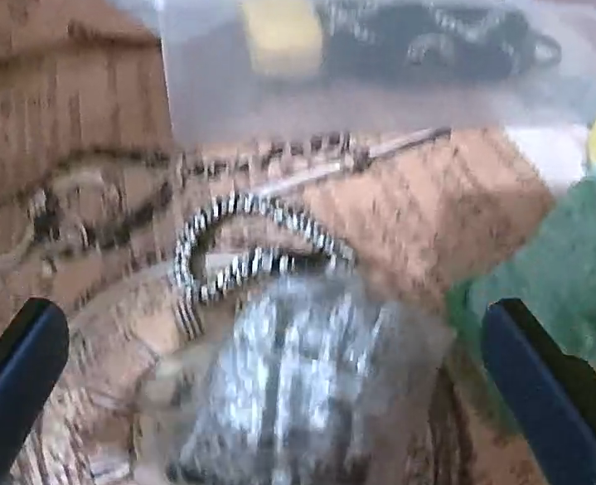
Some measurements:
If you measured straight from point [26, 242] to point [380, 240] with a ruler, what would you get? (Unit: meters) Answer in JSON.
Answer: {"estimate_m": 0.13}
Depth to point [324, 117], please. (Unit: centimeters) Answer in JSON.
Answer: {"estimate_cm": 21}
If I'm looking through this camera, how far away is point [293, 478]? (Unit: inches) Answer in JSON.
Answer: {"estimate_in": 4}
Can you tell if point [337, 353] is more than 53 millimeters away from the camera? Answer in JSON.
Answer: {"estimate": true}
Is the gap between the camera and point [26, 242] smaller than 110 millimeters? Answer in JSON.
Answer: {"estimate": false}
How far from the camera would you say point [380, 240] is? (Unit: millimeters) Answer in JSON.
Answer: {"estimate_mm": 191}
